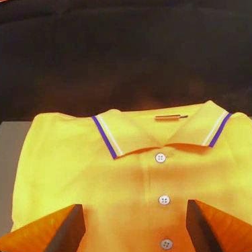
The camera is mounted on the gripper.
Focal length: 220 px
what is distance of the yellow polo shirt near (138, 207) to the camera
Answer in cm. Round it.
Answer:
19
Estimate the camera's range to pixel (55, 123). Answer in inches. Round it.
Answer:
11
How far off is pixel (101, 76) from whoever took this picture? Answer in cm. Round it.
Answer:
65
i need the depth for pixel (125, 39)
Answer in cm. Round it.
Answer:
55
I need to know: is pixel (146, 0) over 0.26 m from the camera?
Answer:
Yes
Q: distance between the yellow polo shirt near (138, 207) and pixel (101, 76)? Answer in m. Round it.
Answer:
0.53
